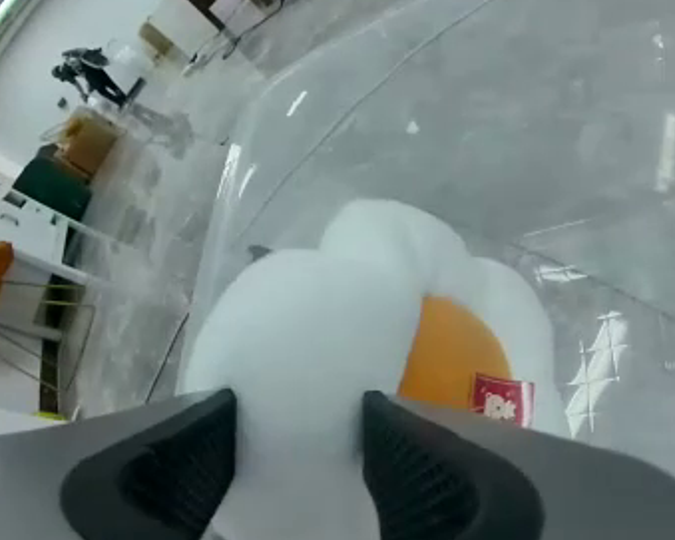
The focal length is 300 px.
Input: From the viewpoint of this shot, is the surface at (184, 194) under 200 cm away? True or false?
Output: true
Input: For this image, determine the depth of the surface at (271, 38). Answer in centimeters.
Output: It's roughly 115.2 cm from the lens.
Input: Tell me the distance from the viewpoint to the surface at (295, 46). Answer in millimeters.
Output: 956 mm from the camera.
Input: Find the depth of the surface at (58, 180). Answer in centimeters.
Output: That's 208.3 cm.
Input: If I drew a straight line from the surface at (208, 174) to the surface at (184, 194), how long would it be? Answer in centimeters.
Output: About 13.7 cm.
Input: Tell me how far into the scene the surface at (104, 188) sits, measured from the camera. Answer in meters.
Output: It's roughly 2.141 m from the lens.
